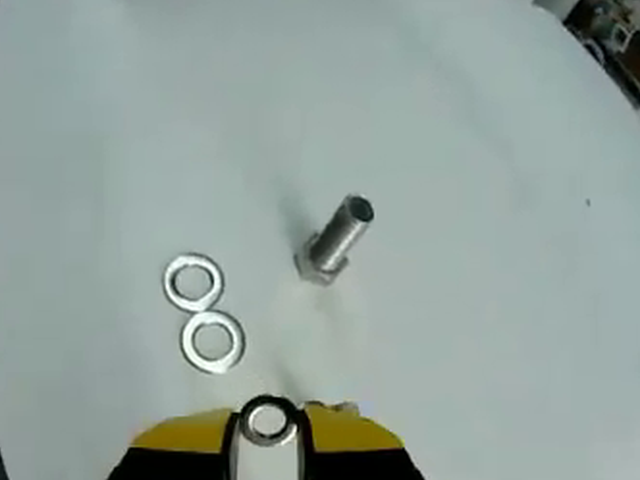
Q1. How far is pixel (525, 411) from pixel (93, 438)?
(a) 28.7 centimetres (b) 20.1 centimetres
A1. (a) 28.7 centimetres

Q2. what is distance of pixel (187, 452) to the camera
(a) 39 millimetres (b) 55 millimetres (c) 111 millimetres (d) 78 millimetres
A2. (d) 78 millimetres

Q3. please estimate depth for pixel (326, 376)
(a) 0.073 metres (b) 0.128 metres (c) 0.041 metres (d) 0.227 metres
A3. (d) 0.227 metres

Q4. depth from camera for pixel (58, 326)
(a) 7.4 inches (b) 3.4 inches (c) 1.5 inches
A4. (a) 7.4 inches

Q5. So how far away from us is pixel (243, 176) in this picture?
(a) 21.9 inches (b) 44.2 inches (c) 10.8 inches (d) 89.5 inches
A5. (c) 10.8 inches

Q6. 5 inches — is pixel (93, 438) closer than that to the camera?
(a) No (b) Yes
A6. (a) No

